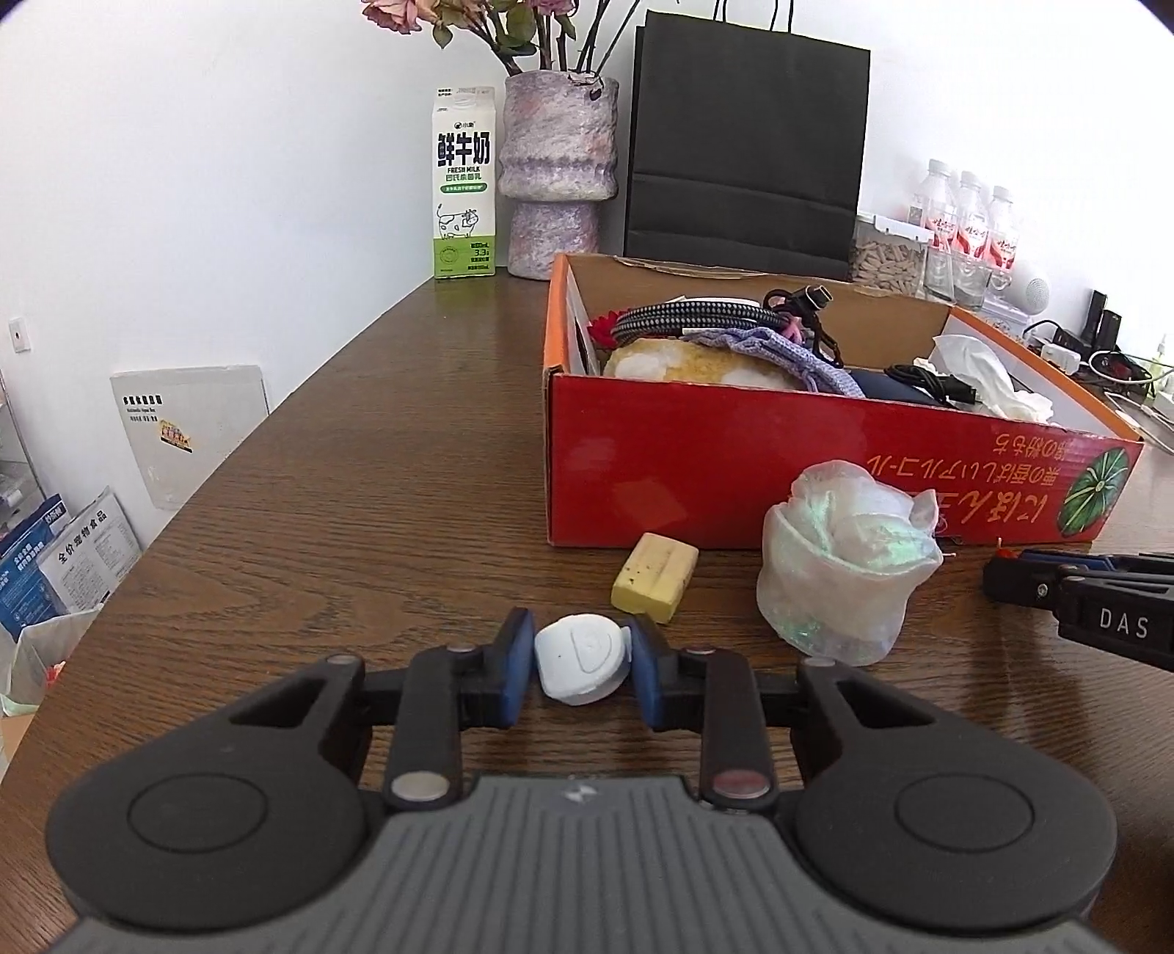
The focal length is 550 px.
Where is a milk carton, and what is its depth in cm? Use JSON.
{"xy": [462, 114], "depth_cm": 49.0}
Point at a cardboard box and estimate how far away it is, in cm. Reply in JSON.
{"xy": [687, 461], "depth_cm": 18.4}
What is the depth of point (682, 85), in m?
0.46
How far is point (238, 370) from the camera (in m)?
0.78
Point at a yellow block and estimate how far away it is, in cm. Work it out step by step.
Location: (654, 577)
Edge pixels: (625, 563), (684, 591)
Apparent span = √((684 − 625)² + (591 − 563)²) = 65 px
Actual span ≈ 2.2 cm
Depth = focal length × actual span / apparent span = 550 × 2.2 / 65 = 18.6 cm
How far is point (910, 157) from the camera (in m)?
0.54
